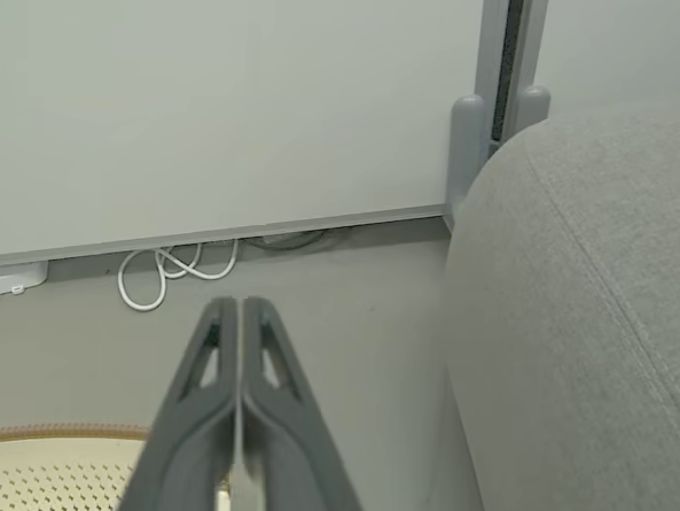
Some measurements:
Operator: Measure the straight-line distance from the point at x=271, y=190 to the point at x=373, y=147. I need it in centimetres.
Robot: Just about 15.1 centimetres.
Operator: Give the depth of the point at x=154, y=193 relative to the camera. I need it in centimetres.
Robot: Close to 77.8 centimetres.
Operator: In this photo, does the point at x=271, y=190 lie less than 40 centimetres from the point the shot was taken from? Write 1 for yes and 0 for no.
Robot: 0
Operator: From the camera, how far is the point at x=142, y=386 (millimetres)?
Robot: 696 millimetres or so.
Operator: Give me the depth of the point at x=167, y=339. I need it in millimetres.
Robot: About 761 millimetres.
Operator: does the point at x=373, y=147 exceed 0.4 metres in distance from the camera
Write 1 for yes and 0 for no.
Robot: 1
